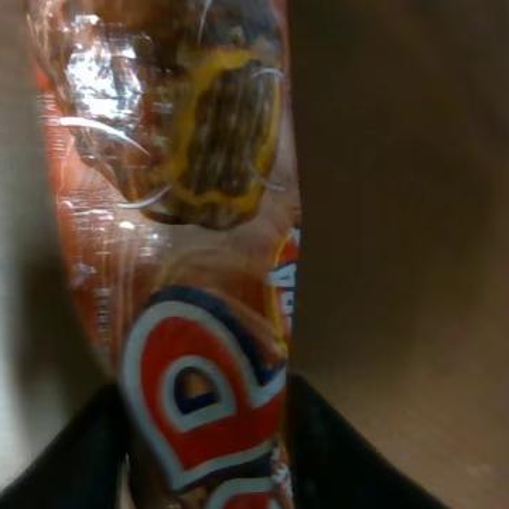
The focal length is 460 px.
The distance from the fingertips to the snack bag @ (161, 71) is 7 cm.
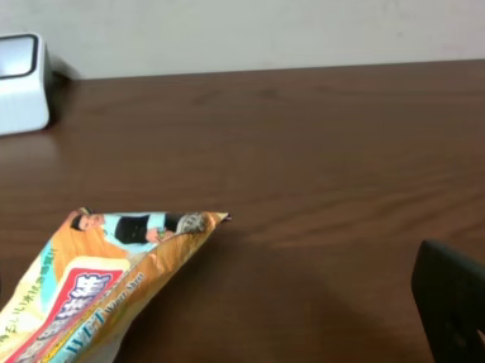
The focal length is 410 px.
The distance from the fingertips to the yellow packet is 17 cm.
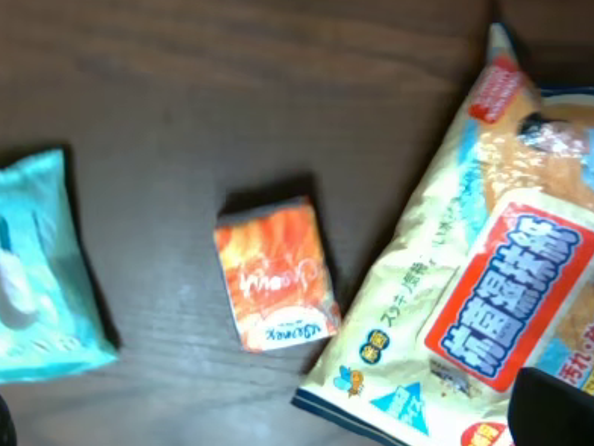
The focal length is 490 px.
The distance from the fingertips to the snack bag @ (568, 216) is 20 cm.
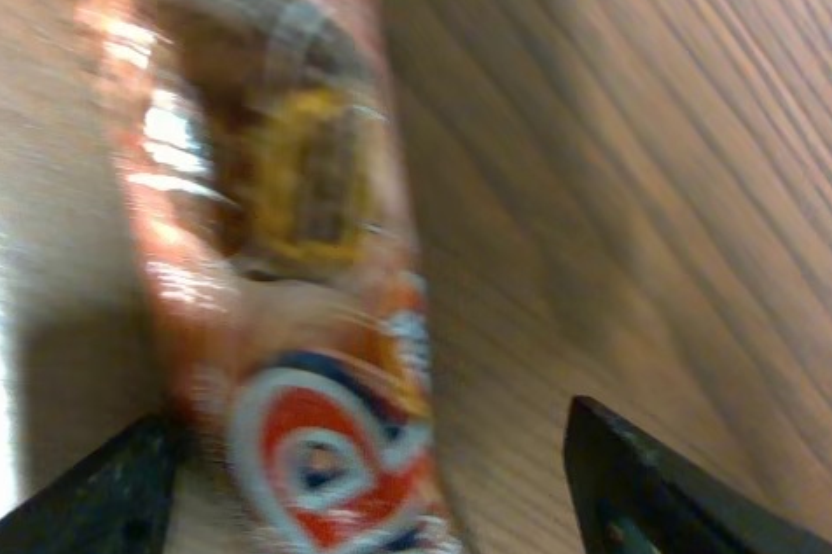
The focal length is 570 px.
The distance from the fingertips to the snack bag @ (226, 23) is 7 cm.
